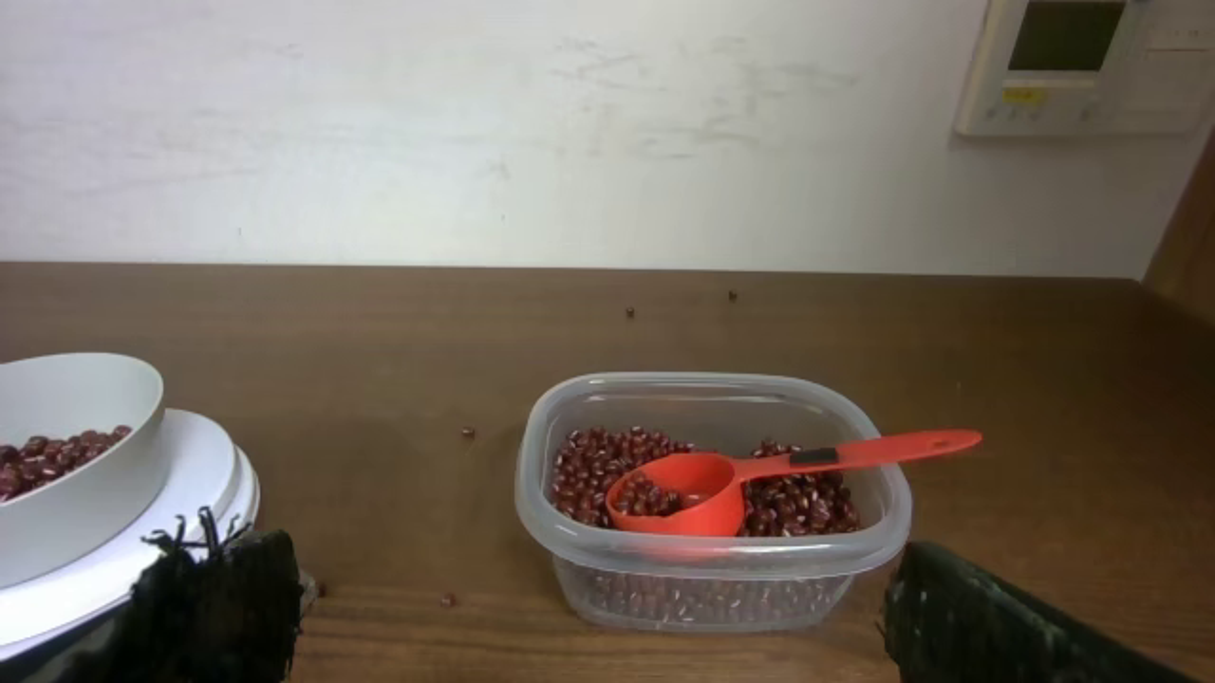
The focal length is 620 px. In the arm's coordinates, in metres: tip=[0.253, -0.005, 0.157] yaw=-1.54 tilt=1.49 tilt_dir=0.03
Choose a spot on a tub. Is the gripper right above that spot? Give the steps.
Tub: at (712, 570)
Where the gripper would land: below the picture
Gap right in the picture ≈ 0.040 m
Gap up in the picture ≈ 0.089 m
Picture right, in the arm's axes = (cos(yaw), sin(yaw)) = (cos(-1.54), sin(-1.54)) = (0.031, -1.000)
Picture up, in the arm's axes = (-sin(yaw), cos(yaw)) = (1.000, 0.031)
Move = gap right · picture right + gap up · picture up = 0.040 · (0.031, -1.000) + 0.089 · (1.000, 0.031) = (0.090, -0.037) m
Target = tip + move = (0.253, -0.005) + (0.090, -0.037) = (0.343, -0.042) m
Length of the move = √(0.090² + (-0.037)²) = 0.097 m
Lined up (within 0.02 m)? 0.097 ≥ 0.02, so no
